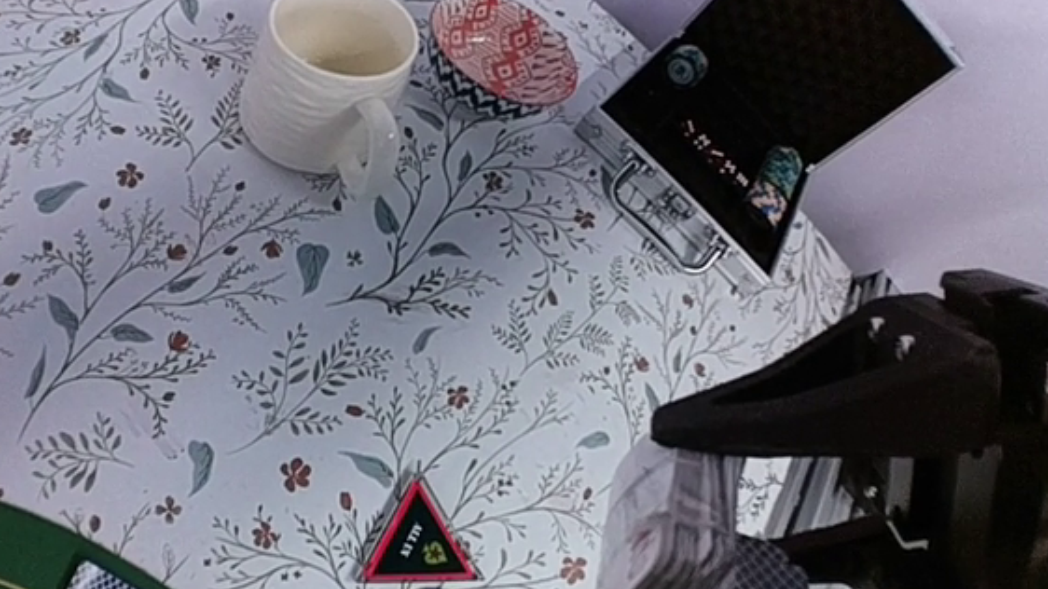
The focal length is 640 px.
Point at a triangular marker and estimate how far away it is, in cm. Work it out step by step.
Location: (416, 548)
Endpoints: (418, 479), (421, 580)
Size in pixels = √((421 - 418)² + (580 - 479)²) = 101 px
Physical size ≈ 5.4 cm
Depth = focal length · physical size / size in pixels = 640 · 5.4 / 101 = 34.2 cm
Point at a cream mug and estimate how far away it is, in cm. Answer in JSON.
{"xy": [338, 45], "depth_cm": 36.9}
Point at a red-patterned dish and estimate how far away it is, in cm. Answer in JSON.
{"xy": [498, 54], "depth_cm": 46.7}
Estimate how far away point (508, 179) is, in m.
0.444
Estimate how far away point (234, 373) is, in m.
0.312
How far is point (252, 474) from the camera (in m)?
0.299
